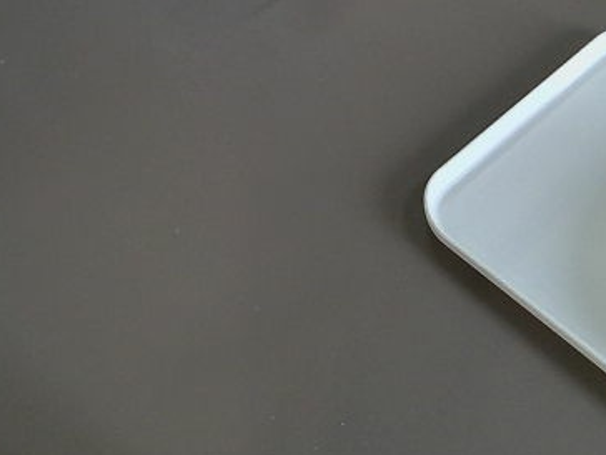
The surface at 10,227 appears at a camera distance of 45.5cm.
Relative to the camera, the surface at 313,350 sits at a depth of 41.1cm.
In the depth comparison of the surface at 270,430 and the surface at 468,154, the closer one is the surface at 270,430.
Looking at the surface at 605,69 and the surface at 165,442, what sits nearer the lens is the surface at 165,442.
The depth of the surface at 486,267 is 42.5cm.
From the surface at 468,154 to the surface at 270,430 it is 20.2cm.
